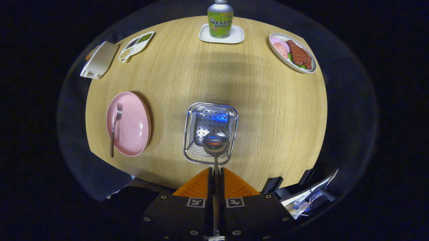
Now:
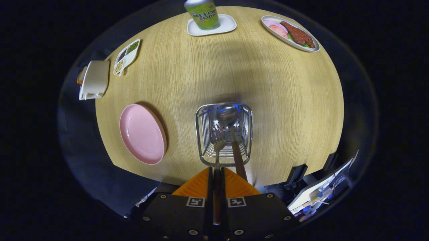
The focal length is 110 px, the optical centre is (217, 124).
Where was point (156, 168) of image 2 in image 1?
[133, 161]
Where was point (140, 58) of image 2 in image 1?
[147, 50]
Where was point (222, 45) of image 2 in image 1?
[225, 55]
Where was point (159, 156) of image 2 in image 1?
[139, 148]
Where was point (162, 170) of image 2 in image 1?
[139, 163]
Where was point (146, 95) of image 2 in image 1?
[142, 86]
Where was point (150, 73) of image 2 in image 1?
[153, 67]
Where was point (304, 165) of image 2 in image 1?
[280, 177]
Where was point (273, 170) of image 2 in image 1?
[248, 179]
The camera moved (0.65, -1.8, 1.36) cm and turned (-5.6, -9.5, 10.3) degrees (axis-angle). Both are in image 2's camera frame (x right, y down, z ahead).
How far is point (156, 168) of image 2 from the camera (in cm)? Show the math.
In image 1: (133, 161)
Lens distortion: too large to triangulate
Depth by eye ~ 32.6 cm
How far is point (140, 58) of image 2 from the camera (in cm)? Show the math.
In image 1: (147, 50)
Lens distortion: too large to triangulate
Depth by eye ~ 22.7 cm
